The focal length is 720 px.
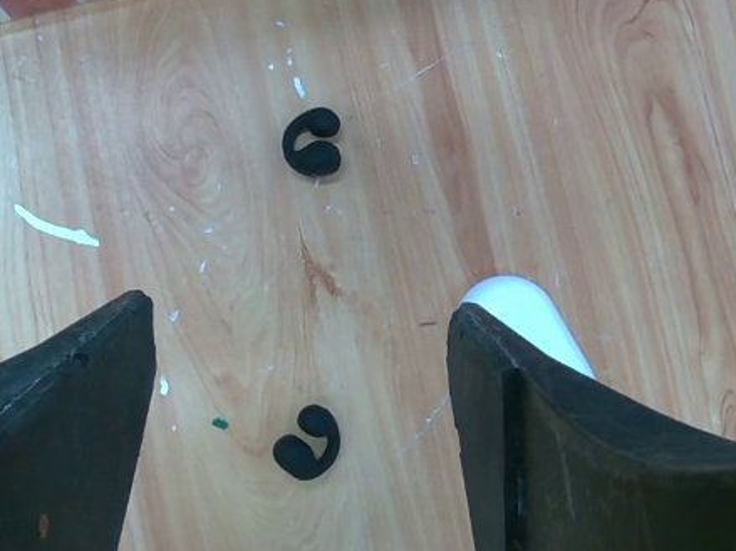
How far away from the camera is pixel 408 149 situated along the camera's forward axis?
0.932ft

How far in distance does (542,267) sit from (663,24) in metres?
0.117

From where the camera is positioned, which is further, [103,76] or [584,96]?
[584,96]

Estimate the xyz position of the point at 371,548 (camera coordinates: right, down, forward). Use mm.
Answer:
(1, 103, 280)

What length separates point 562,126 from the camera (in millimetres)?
295

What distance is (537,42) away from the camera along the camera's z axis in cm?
29.4

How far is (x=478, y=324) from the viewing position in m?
0.127

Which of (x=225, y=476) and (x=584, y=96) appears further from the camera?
(x=584, y=96)

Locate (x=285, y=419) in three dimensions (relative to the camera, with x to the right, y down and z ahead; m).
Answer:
(-0.031, 0.054, 0.275)

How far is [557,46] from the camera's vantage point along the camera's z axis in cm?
29.6

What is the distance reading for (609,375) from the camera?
29.8cm

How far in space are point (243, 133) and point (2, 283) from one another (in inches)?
4.15

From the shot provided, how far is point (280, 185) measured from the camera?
27.5cm

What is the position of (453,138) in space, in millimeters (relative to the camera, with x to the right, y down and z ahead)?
(34, -55, 287)

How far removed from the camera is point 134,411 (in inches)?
5.20

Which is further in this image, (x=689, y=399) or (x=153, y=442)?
(x=689, y=399)

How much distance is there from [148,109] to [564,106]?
167 mm

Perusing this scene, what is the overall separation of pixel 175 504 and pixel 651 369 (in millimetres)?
194

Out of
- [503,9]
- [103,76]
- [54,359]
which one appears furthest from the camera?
[503,9]

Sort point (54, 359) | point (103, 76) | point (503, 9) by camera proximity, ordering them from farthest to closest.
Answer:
point (503, 9) → point (103, 76) → point (54, 359)

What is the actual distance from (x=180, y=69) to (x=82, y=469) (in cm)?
20.0

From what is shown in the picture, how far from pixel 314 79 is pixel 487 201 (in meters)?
0.084

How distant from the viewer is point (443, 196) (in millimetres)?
286
